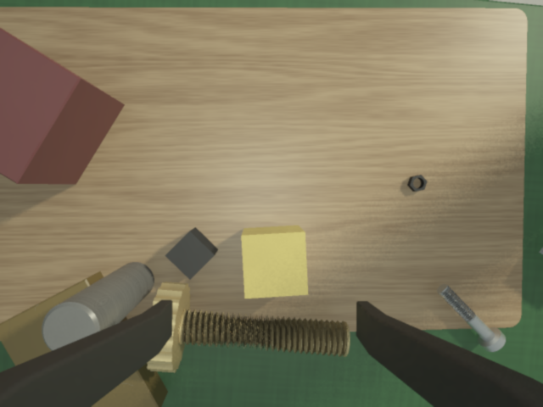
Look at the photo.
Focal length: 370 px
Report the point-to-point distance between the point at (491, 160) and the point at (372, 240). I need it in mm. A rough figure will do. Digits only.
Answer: 91
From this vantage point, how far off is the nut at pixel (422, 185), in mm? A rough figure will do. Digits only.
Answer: 233
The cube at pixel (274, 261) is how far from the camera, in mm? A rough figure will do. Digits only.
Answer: 200
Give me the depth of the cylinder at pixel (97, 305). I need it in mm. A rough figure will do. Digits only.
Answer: 158
